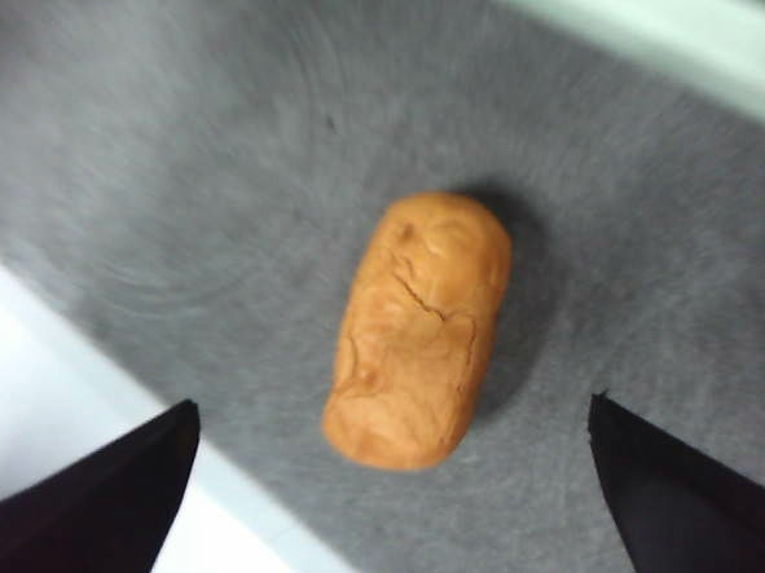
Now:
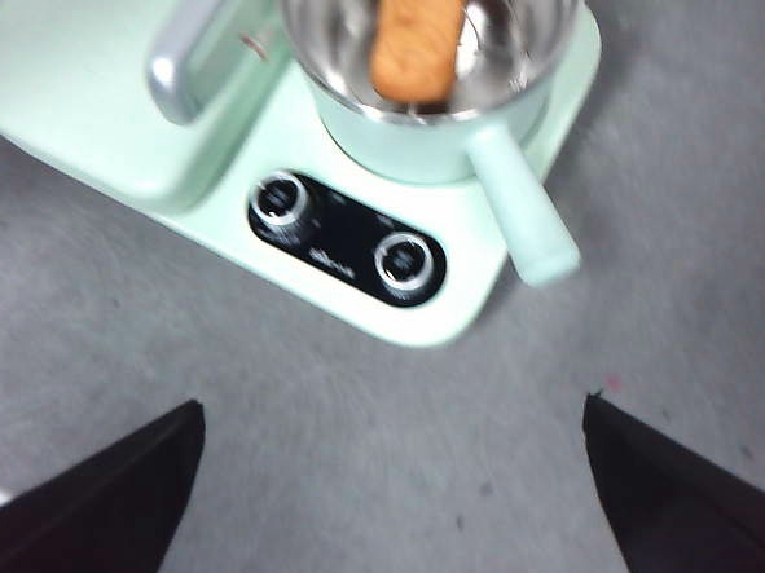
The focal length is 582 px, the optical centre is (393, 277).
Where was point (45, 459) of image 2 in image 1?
[230, 373]
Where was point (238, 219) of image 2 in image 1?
out of view
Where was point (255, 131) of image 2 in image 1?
out of view
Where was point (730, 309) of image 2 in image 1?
out of view
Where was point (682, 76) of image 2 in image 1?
out of view
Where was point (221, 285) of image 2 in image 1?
[523, 88]
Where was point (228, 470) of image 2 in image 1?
[530, 439]
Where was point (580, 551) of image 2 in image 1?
out of view
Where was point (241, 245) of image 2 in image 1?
out of view
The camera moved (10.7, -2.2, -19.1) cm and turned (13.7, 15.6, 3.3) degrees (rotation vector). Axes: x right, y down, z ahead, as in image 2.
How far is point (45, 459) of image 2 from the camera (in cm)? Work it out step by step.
Same point in image 1: (230, 373)
Lens distortion: small
Corrected for the turn = (230, 373) rotated by (-13.7, -15.6, -3.3) degrees = (29, 566)
Parallax in y = 566 − 459 = 107 px
Pixels from centre = 566 − 277 = 289 px
Depth = (focal length × move down − pixels from centre × move ahead) ÷ parallax = (582 × (-2.2) − 289 × (-19.1)) ÷ 107 = (-1280.4 − (-5519.9)) ÷ 107 = 4239.5 ÷ 107 = 39.6 cm
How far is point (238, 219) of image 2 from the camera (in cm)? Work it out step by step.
Same point in image 1: out of view, so can't triangulate
Depth ≈ 37.0 cm
